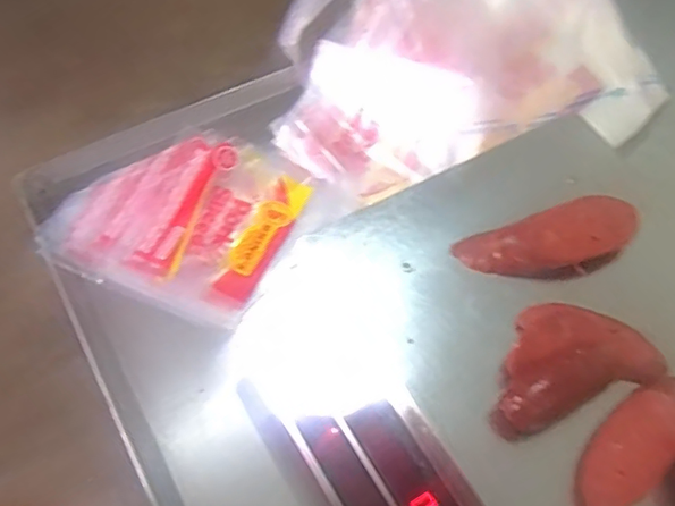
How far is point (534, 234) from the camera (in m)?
0.410
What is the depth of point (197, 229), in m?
0.536
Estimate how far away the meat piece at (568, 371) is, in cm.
38.6
